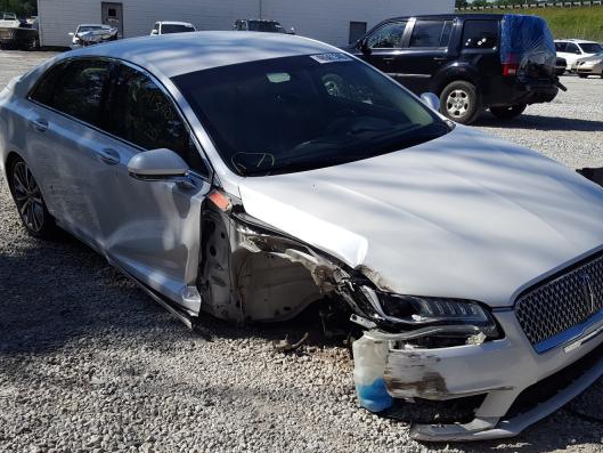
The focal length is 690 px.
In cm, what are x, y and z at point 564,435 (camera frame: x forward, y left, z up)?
(288, -111, -88)

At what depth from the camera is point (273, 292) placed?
3624mm

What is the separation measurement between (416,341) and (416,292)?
0.20 m

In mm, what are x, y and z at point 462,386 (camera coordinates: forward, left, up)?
(2646, -619, -614)

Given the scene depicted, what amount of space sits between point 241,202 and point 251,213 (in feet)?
0.32

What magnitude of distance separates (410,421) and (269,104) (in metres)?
1.92

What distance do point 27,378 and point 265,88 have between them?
2007mm

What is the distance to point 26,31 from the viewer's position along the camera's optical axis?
122 feet

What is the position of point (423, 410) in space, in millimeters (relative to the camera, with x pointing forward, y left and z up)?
(3028, -537, -807)

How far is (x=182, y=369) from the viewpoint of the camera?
3522 mm

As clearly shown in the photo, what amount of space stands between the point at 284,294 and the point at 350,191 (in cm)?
74

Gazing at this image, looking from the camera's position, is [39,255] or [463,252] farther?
[39,255]

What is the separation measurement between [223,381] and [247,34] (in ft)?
8.52

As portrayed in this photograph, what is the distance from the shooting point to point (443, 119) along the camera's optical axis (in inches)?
175

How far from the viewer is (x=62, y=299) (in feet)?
14.5

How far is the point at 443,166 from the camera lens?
3.54 m

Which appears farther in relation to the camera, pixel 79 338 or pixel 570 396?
pixel 79 338

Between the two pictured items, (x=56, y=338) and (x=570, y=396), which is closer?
(x=570, y=396)

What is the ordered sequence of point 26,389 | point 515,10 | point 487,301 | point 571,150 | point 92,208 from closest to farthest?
point 487,301, point 26,389, point 92,208, point 571,150, point 515,10

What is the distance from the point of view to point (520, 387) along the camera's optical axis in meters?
2.68

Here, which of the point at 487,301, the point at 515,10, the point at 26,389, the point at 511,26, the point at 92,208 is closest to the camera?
the point at 487,301

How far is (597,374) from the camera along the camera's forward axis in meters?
2.98

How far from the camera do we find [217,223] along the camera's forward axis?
3499 mm
